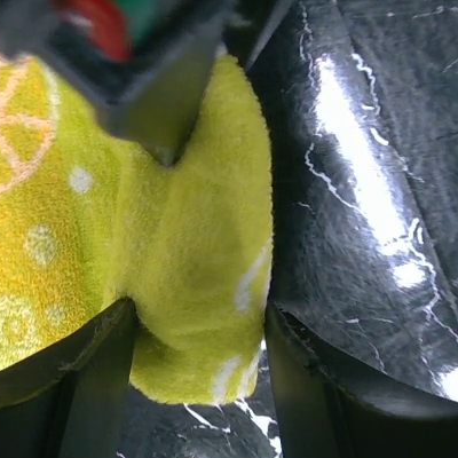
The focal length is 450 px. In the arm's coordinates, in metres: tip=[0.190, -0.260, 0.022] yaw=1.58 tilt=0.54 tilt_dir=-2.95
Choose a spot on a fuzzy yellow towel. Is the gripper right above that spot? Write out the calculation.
Fuzzy yellow towel: pixel (0, 220)
Where the gripper would land: (198, 317)
Offset right in the picture ~ -0.066 m
Offset up in the picture ~ 0.031 m
Picture right, in the arm's axes = (cos(yaw), sin(yaw)) = (cos(1.58), sin(1.58)) = (-0.009, 1.000)
Picture up, in the arm's axes = (-sin(yaw), cos(yaw)) = (-1.000, -0.009)
Move = offset right * picture right + offset up * picture up = -0.066 * (-0.009, 1.000) + 0.031 * (-1.000, -0.009) = (-0.030, -0.066) m
Target = tip + move = (0.190, -0.260) + (-0.030, -0.066) = (0.160, -0.326) m
Distance to move = sqrt((-0.030)**2 + (-0.066)**2) = 0.072 m
Lined up (within 0.02 m)? 0.072 >= 0.02, so no
